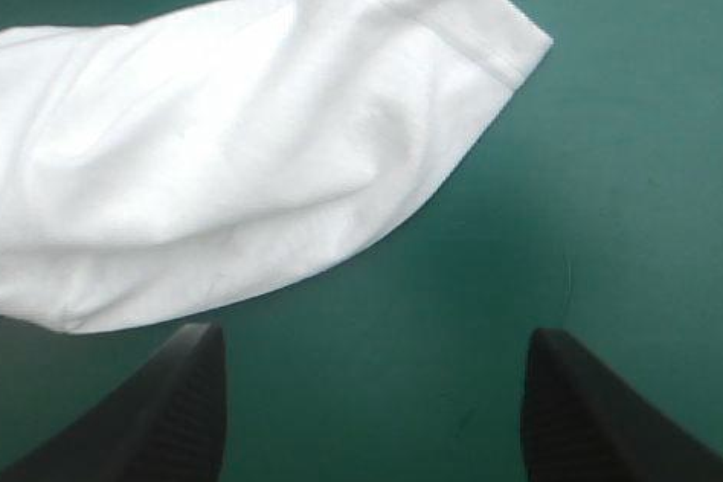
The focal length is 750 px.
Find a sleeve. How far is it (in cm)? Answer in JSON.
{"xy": [179, 163], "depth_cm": 23.1}
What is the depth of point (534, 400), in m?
0.114
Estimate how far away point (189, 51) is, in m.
0.233
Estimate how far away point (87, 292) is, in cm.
24.9
